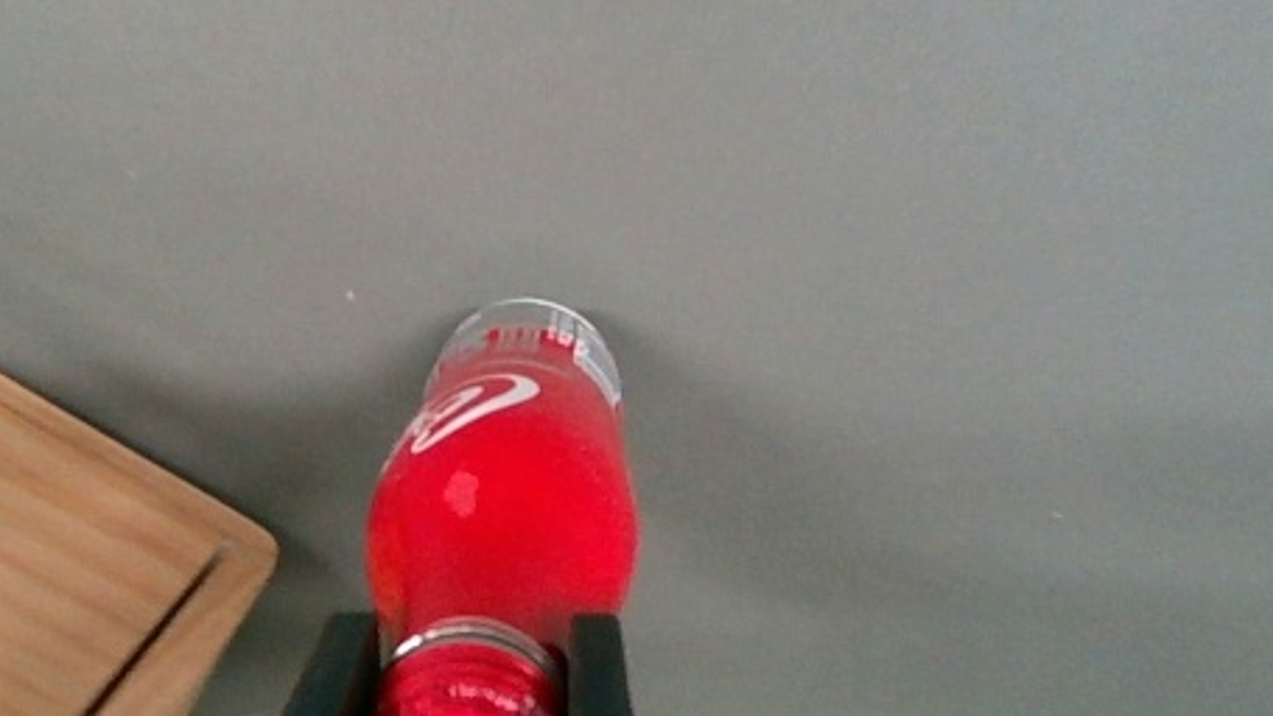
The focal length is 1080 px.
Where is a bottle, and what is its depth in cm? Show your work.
Location: (502, 513)
Edges: (374, 592), (623, 599)
Size in the image = sqrt((623 - 374)^2 + (599 - 592)^2) = 249 px
Actual size: about 4.4 cm
Depth = focal length * actual size / size in the image = 1080 * 4.4 / 249 = 19.1 cm
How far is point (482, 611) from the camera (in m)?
0.166
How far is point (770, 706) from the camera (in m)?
0.354
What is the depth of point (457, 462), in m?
0.192
